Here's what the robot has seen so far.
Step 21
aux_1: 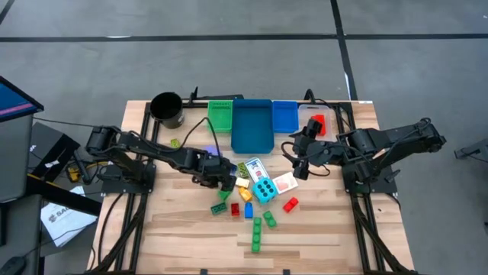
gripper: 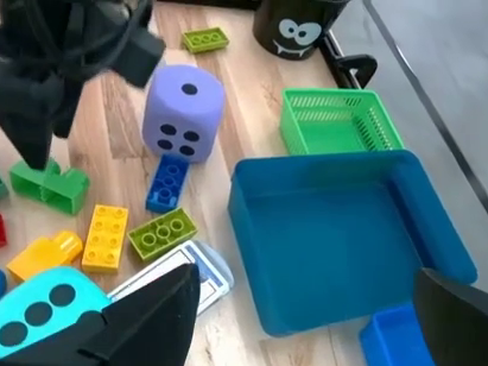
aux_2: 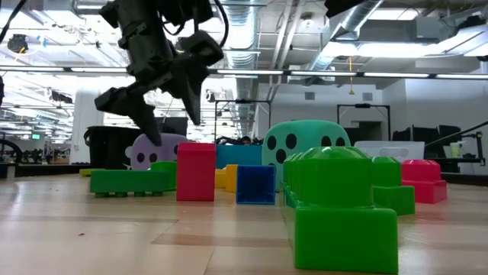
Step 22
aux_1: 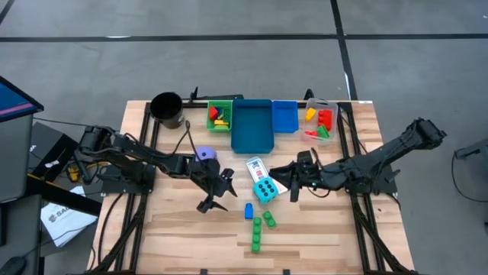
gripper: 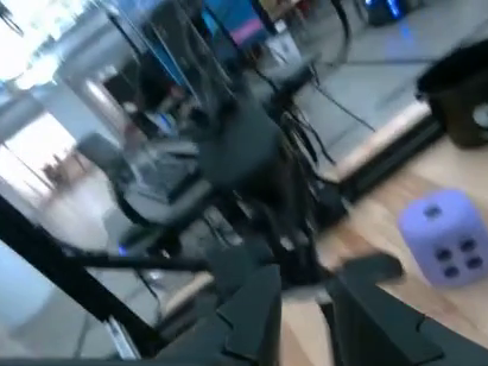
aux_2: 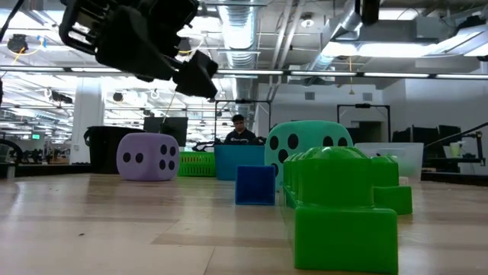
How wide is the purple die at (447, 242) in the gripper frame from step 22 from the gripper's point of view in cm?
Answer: 7.7 cm
